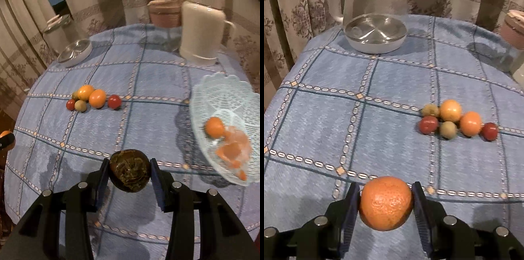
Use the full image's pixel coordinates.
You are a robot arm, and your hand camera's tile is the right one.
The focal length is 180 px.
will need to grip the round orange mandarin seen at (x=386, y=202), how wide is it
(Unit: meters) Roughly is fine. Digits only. 0.03
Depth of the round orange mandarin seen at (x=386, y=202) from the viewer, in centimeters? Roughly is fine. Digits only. 9
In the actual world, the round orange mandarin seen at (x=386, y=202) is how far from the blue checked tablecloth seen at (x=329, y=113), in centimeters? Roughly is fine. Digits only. 21
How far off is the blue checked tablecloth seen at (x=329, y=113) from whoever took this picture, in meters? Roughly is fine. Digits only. 0.27
